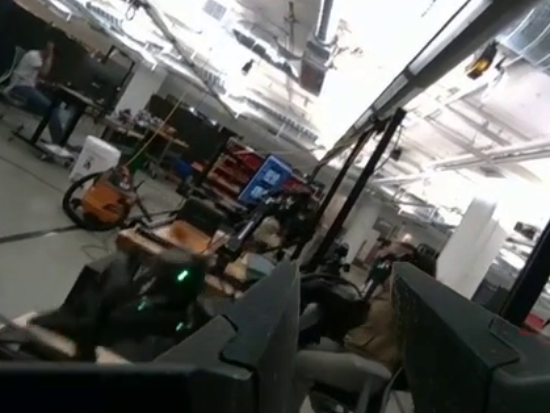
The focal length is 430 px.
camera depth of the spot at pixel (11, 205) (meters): 3.86
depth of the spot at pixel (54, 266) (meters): 3.27
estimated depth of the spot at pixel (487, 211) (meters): 4.72
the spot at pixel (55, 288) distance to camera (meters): 2.99
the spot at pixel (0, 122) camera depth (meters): 6.08
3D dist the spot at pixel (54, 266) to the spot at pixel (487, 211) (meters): 4.35
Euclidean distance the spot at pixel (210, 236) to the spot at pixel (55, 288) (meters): 1.51
